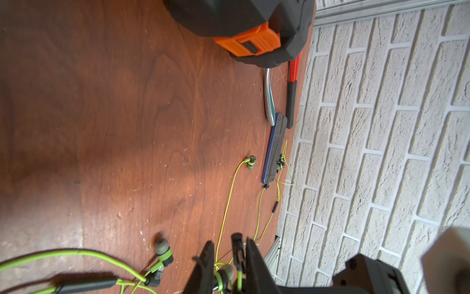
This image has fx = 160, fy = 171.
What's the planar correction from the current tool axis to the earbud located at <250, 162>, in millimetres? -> right: 31; down: 51
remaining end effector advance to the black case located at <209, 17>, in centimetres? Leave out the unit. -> 6
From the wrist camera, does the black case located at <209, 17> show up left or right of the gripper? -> left
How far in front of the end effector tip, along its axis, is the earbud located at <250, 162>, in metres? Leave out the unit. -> 0.17
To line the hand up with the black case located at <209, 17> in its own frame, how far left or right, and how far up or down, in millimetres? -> left: 13; up: 111
